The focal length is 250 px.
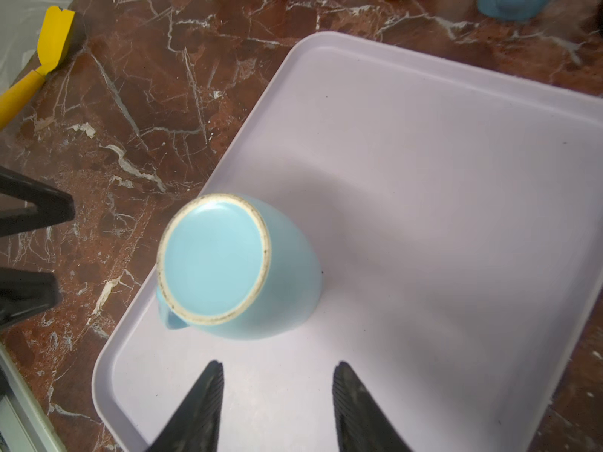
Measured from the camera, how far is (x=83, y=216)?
267 mm

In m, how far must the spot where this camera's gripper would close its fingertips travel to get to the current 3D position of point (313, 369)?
0.11

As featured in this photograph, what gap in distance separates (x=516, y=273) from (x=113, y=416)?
0.32m

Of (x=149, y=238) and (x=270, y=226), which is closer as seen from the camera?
(x=270, y=226)

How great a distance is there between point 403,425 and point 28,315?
210 millimetres

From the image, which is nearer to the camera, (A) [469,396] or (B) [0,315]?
(B) [0,315]

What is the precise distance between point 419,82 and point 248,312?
9.07 inches

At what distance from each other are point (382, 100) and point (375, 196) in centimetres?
8.4

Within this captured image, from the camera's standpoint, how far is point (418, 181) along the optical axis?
21.1 centimetres

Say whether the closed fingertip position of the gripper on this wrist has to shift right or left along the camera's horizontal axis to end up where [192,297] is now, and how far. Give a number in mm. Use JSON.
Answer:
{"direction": "left", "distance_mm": 39}

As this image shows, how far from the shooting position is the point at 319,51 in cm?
26.0

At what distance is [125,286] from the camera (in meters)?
0.23

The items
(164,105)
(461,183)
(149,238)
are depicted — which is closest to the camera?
(461,183)

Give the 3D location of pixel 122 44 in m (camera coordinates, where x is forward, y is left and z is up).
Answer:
(0.330, 0.250, 0.237)

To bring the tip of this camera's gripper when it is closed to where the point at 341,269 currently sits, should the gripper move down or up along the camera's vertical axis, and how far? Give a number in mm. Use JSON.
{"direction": "up", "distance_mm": 19}

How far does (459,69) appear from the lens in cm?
22.1

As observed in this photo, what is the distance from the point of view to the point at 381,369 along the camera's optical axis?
0.596ft

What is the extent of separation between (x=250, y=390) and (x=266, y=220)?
0.468 feet

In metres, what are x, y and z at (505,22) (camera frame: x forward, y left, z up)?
(0.236, -0.170, 0.161)

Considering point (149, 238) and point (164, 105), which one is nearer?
point (149, 238)

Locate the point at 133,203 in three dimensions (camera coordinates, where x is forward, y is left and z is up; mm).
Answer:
(259, 183, 23)

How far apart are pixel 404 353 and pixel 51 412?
31.9cm

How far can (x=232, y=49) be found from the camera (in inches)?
11.36

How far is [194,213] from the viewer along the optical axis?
0.12 metres

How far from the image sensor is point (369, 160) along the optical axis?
22.2 cm

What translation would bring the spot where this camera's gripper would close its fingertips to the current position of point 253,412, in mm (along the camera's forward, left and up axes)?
(94, 25, -80)

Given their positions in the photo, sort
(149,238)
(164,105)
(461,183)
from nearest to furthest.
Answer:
(461,183)
(149,238)
(164,105)
